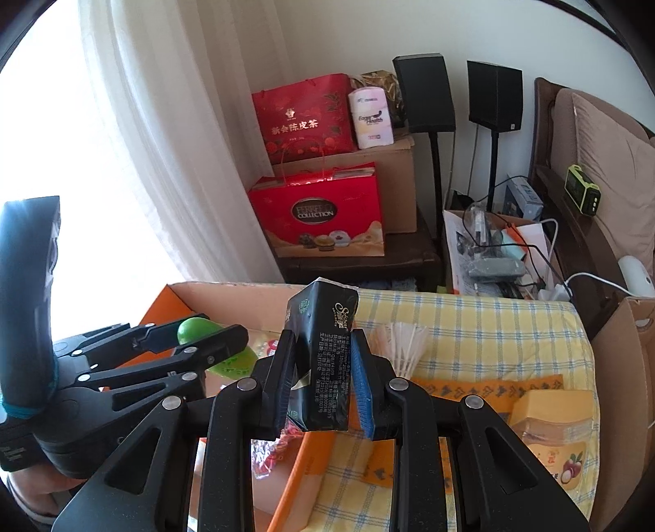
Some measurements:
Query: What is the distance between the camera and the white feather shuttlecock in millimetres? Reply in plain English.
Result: I can't spot any white feather shuttlecock.
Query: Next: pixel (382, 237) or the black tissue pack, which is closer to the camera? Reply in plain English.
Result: Comparing pixel (382, 237) with the black tissue pack, the nearer to the camera is the black tissue pack.
